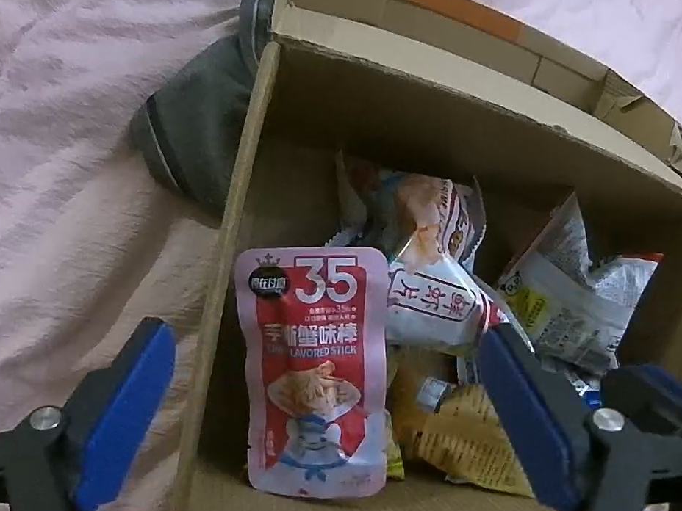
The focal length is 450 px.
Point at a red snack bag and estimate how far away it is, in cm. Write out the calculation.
Pixel: (312, 310)
Edges: (245, 372), (386, 372)
Apparent span = 386 - 245 = 141 px
Real span ~ 5.6 cm
Distance from the camera = focal length * real span / apparent span = 450 * 5.6 / 141 = 17.9 cm
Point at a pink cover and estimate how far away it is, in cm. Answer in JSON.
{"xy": [30, 236], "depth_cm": 22.5}
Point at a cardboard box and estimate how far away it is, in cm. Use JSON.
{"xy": [386, 67], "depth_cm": 16.1}
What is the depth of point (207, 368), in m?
0.13
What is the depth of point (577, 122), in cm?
21.6
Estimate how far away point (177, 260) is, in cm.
25.2
